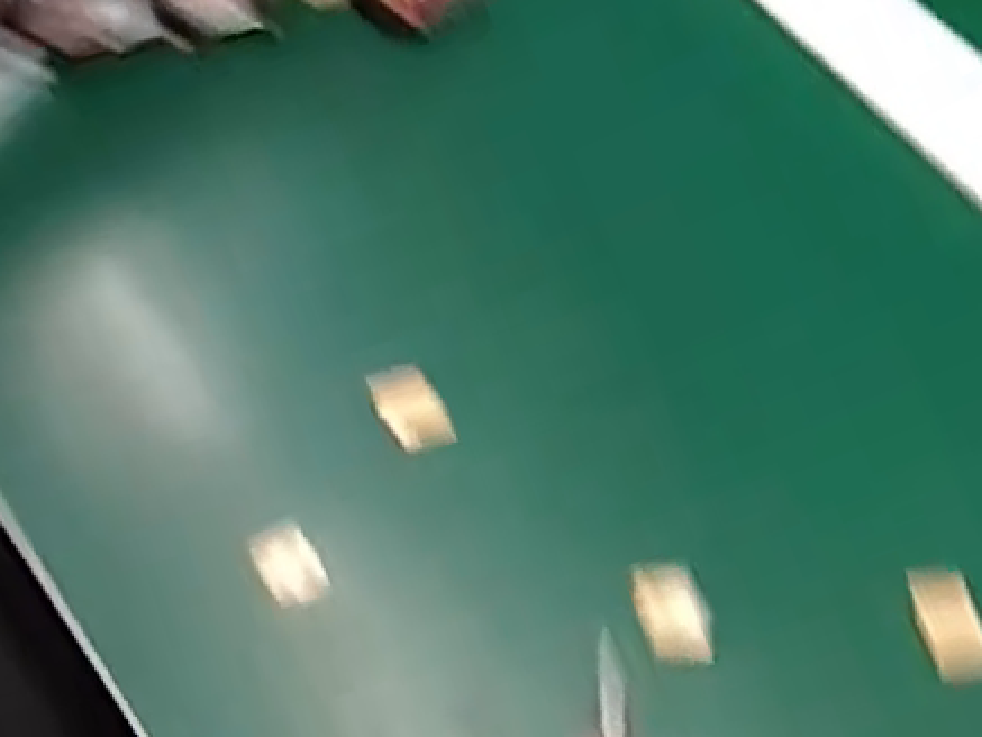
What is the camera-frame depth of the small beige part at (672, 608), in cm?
37.4
